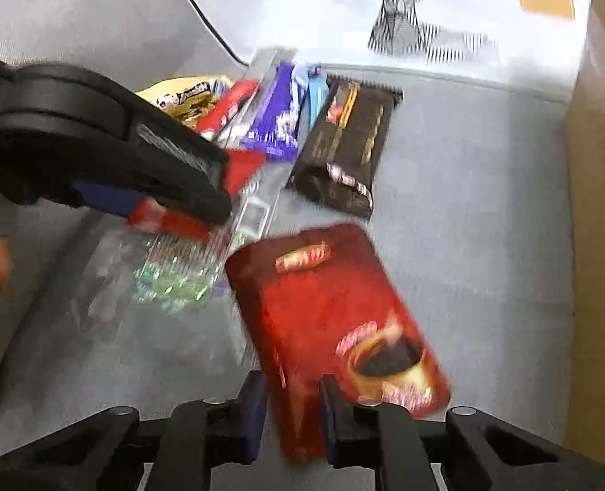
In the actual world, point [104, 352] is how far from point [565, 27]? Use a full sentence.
The real-world distance between point [104, 352] and point [565, 27] is approximately 48 centimetres.
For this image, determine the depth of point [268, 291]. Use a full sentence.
Point [268, 291] sits 17 centimetres from the camera.
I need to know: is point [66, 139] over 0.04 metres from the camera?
yes
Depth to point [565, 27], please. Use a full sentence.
Along the camera's viewing axis, point [565, 27] is 33 centimetres out.
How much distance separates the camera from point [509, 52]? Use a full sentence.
Along the camera's viewing axis, point [509, 52] is 33 centimetres out.
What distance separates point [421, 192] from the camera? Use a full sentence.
The depth of point [421, 192] is 25 centimetres.
